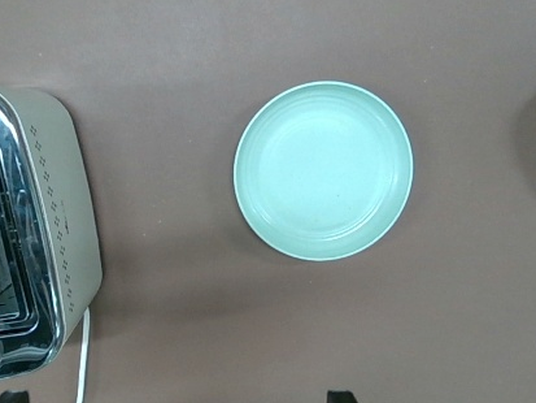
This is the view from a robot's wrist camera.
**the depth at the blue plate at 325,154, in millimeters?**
569 millimeters

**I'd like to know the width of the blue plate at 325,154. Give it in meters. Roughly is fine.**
0.20 meters

